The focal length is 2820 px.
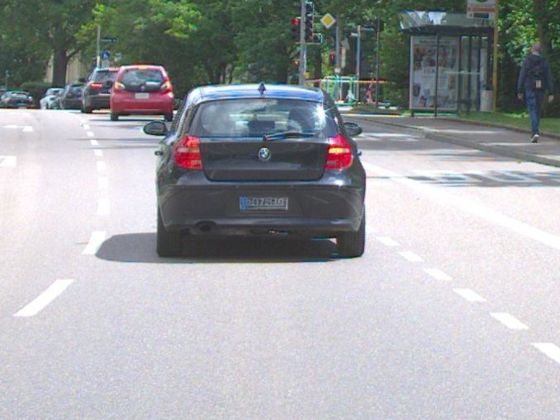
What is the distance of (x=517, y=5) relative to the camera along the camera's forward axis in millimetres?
72067

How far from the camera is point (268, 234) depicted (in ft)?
72.4

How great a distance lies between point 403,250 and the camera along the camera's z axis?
24.4 metres

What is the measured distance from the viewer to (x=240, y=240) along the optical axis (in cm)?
2232

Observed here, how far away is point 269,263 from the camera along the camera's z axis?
74.7 feet

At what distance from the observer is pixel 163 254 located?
23873 mm

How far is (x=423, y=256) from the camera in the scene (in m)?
23.8

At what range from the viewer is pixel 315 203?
22.0m
